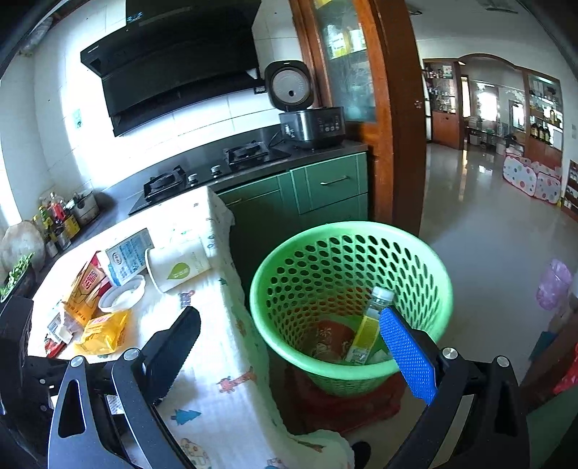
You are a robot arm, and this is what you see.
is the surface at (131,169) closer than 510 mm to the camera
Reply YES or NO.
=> NO.
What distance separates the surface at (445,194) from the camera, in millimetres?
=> 1930 mm.
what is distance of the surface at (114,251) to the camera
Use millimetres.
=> Depth: 275 mm.
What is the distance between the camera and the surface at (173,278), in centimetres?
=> 26.8 cm or so.
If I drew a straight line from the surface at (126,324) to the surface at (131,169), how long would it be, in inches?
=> 46.6 in or so.
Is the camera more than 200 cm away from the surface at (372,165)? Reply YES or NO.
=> NO.
